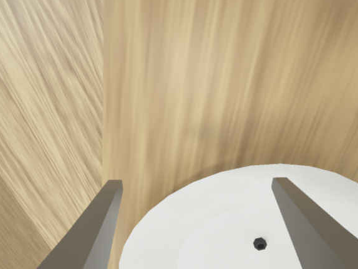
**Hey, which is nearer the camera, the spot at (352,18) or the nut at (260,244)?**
The spot at (352,18) is nearer.

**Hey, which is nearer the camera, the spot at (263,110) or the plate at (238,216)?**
The spot at (263,110) is nearer.

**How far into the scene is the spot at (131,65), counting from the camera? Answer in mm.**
It's about 158 millimetres away.

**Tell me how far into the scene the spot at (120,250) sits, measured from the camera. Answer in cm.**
23.1 centimetres from the camera.

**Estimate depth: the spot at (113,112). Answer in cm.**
17.2 centimetres or so.

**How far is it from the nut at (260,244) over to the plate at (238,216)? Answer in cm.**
The distance is about 4.0 centimetres.

